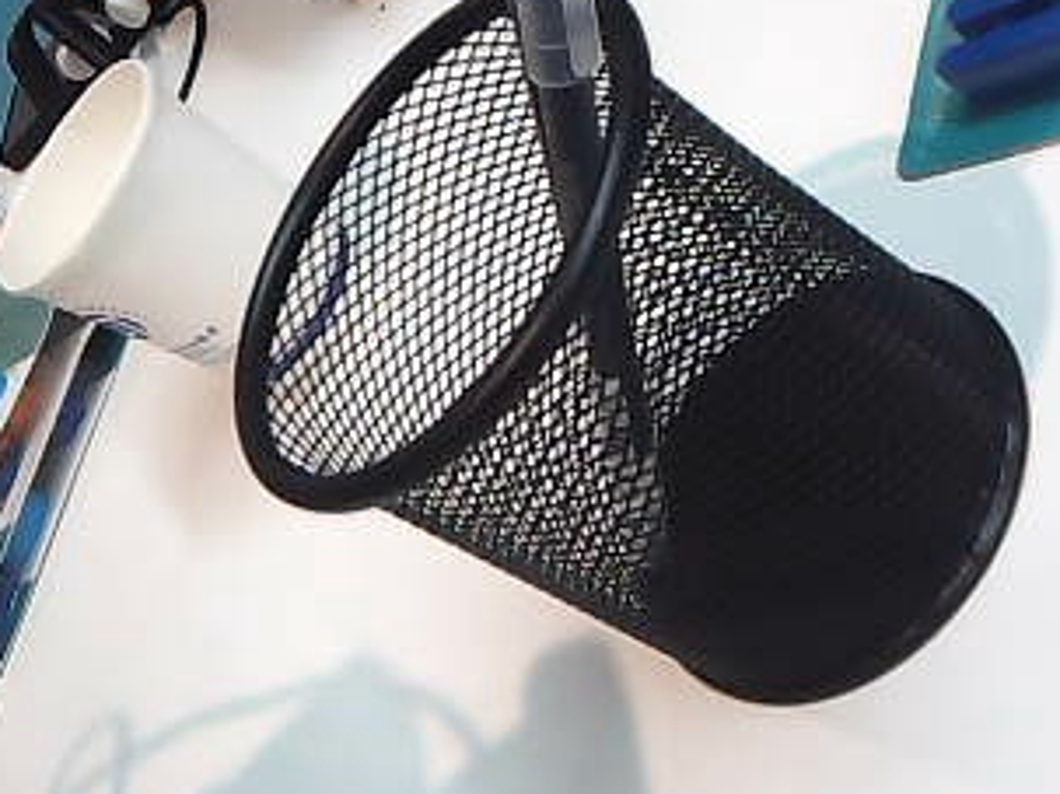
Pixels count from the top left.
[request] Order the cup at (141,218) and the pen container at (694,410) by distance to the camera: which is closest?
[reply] the pen container
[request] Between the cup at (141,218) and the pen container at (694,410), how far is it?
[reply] 21.1 centimeters
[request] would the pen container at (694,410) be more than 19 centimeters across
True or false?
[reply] false
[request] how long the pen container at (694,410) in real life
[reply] 12.7 centimeters
